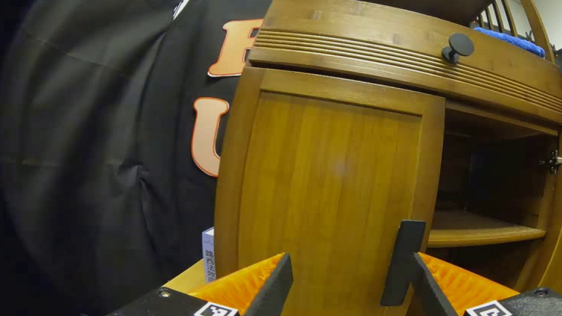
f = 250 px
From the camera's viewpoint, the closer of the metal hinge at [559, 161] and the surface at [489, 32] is the metal hinge at [559, 161].
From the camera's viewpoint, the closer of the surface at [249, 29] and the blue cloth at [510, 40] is the blue cloth at [510, 40].
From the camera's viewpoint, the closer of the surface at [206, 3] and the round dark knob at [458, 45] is the round dark knob at [458, 45].
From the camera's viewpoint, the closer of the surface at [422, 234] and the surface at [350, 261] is the surface at [422, 234].
